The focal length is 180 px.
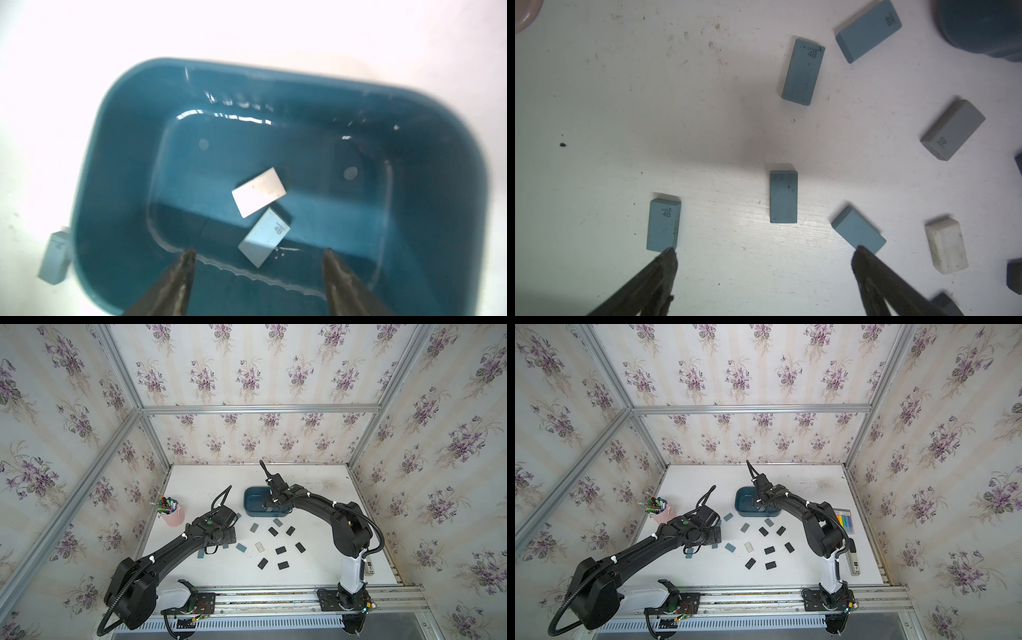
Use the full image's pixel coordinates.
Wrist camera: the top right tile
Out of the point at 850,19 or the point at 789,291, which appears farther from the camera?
the point at 789,291

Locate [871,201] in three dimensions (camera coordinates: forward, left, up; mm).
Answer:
(167, -99, -40)

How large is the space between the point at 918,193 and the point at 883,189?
1.35 inches

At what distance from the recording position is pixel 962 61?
0.151 meters

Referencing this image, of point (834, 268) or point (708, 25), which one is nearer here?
point (708, 25)

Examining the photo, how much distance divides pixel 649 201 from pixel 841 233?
0.180m

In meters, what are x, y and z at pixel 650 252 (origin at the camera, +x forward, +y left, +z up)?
(0.173, 0.113, -0.089)

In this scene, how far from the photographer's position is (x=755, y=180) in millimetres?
165

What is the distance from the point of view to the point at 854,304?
0.181 metres

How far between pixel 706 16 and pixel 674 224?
0.171m

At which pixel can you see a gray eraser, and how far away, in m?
[952,129], 0.149 m

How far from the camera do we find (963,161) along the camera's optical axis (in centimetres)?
16.2

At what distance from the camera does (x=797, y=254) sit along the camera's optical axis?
6.85 inches

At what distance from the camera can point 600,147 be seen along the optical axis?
16.1 centimetres

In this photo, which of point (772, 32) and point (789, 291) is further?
point (789, 291)

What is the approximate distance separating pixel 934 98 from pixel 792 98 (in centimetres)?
12.6

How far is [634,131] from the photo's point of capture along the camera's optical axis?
0.159m

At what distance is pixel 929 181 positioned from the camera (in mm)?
164

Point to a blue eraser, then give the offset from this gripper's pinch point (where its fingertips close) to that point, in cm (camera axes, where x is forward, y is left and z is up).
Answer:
(803, 71), offset (4.9, -3.0, 11.4)
